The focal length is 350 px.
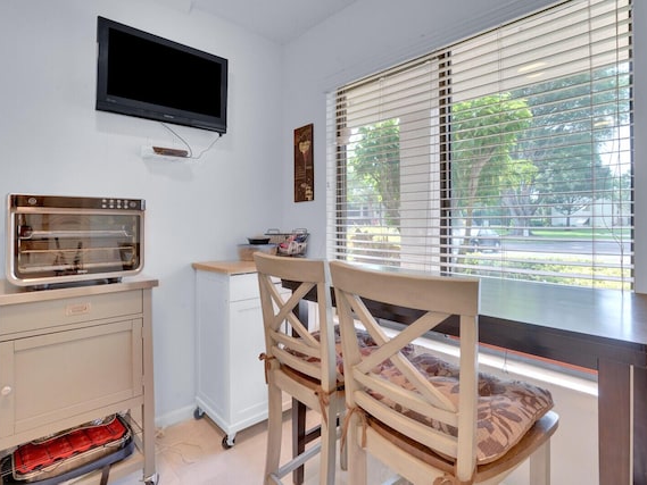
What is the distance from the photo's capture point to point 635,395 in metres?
1.01

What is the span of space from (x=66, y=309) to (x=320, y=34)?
7.27ft

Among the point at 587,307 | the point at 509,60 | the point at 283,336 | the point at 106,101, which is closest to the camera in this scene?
the point at 587,307

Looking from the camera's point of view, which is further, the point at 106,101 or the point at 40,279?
the point at 106,101

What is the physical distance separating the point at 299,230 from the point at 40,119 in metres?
1.56

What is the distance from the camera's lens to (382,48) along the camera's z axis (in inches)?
79.3

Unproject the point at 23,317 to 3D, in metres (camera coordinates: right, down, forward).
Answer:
(-1.11, 0.28, 1.32)

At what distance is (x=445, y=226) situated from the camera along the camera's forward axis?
178 cm

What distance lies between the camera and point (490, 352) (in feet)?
5.28

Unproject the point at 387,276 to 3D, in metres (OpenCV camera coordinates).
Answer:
(0.14, 0.08, 0.77)

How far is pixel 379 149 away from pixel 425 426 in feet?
5.45

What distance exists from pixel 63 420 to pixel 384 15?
8.31ft

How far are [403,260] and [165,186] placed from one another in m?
1.49

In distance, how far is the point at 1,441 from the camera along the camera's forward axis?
1284 millimetres

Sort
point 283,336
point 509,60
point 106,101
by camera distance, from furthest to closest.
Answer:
point 106,101 > point 509,60 > point 283,336

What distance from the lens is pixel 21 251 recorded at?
1.36m

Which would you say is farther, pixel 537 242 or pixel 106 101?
pixel 106 101

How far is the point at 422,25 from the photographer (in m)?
1.81

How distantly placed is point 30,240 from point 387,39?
78.9 inches

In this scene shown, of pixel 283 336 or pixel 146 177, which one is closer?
pixel 283 336

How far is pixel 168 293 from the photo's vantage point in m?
2.14

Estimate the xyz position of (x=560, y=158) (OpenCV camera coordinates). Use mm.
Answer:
(975, -346, 1385)

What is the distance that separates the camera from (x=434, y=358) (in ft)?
4.01
